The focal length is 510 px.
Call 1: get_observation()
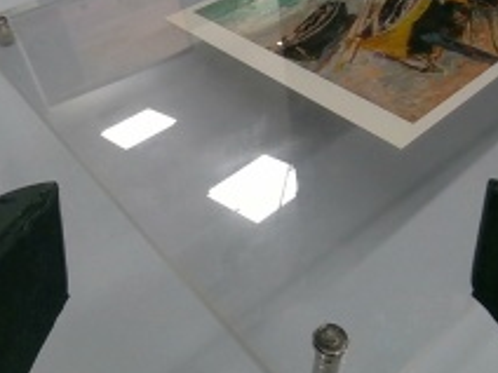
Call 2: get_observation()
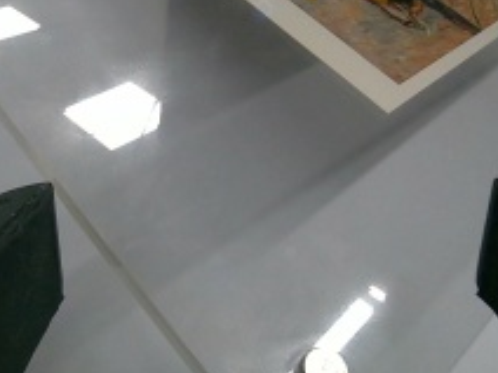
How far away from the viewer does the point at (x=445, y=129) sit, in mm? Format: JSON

{"estimate_mm": 230}

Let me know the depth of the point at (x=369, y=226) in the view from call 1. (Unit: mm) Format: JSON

{"estimate_mm": 211}

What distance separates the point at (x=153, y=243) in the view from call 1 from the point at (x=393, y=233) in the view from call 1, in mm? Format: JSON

{"estimate_mm": 96}

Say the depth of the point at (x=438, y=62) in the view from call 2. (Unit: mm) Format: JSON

{"estimate_mm": 152}

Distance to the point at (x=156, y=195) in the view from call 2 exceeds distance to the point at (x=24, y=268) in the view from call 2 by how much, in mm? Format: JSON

{"estimate_mm": 78}

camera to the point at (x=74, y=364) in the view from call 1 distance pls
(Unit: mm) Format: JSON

{"estimate_mm": 166}

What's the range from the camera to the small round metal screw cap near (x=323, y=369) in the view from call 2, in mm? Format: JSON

{"estimate_mm": 80}

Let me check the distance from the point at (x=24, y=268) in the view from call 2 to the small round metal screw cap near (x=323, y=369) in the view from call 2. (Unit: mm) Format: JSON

{"estimate_mm": 48}

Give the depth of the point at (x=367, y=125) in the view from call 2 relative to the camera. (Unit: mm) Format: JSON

{"estimate_mm": 209}

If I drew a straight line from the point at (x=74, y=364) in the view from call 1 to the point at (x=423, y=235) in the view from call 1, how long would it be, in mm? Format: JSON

{"estimate_mm": 142}

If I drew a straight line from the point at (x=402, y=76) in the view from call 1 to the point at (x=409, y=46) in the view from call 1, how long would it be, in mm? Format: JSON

{"estimate_mm": 22}

